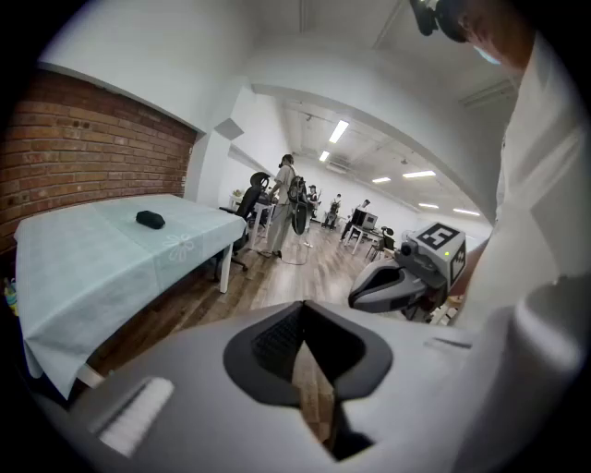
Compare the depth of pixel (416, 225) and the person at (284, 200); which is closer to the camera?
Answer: Pixel (416, 225) and the person at (284, 200) differ in depth, and the closer of them is the person at (284, 200).
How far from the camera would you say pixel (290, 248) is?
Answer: Pixel (290, 248) is at a depth of 276.6 centimeters.
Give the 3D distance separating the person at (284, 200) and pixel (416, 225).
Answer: The straight-line distance between the person at (284, 200) and pixel (416, 225) is 593.0 centimeters.
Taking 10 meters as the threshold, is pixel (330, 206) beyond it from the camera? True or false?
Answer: False.
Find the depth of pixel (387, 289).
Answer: Measured from the camera, pixel (387, 289) is 15.3 centimeters away.
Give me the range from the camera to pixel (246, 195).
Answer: The camera sees pixel (246, 195) at a depth of 115.0 centimeters.
